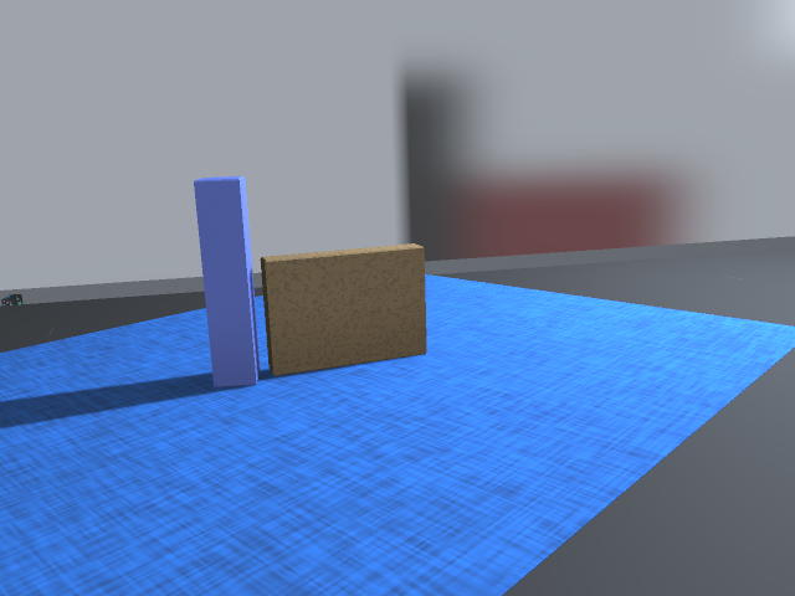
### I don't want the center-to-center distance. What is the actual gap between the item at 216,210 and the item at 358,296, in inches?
0.2

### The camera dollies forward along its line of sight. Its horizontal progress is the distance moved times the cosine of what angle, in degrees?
13

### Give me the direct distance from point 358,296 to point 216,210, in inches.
3.4

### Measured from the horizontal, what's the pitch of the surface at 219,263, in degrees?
90

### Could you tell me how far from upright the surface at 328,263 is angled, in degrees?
0

